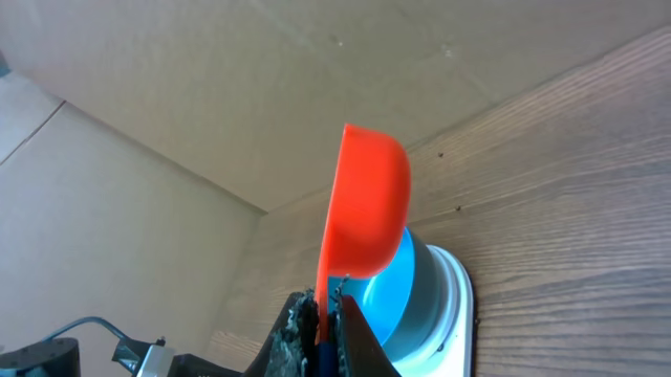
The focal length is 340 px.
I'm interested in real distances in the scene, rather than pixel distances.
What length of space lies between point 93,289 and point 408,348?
809 millimetres

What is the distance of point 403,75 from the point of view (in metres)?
0.485

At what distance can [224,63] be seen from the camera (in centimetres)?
56.2

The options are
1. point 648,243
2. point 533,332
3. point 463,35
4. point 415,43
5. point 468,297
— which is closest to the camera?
point 648,243

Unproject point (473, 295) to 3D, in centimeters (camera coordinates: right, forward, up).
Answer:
(15.1, 36.4, -11.7)

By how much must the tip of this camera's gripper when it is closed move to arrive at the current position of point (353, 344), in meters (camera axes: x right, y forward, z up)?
(0.004, -0.030, 0.005)

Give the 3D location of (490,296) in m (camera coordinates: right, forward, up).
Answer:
(0.162, 0.348, -0.113)

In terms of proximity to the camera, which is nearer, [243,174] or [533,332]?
[533,332]

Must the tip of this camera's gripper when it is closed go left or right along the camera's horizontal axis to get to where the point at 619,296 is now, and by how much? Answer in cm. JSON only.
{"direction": "right", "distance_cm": 22.3}

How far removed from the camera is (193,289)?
94.0 centimetres

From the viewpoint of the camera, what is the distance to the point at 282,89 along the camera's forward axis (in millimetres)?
578

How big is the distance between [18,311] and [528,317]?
96.6 cm

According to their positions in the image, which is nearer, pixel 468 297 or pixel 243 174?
pixel 468 297

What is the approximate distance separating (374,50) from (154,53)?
1.281 ft

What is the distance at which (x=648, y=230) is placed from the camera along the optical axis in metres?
0.268

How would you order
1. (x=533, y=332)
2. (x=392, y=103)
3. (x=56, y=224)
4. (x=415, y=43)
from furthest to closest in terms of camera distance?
(x=56, y=224)
(x=392, y=103)
(x=415, y=43)
(x=533, y=332)

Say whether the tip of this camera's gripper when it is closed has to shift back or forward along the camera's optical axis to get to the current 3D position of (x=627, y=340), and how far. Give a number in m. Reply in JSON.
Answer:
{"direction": "forward", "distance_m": 0.152}

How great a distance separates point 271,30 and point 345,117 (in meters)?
0.188

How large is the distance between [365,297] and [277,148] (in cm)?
41.2

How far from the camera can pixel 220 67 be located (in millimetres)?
572

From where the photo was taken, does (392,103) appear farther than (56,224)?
No

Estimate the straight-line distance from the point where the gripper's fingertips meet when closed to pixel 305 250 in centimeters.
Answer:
65.6

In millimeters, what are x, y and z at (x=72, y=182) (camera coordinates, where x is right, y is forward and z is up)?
(-626, 813, 10)

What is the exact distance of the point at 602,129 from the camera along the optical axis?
33.9cm

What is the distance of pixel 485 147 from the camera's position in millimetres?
456

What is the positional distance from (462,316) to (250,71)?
0.473 meters

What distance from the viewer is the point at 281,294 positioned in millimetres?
728
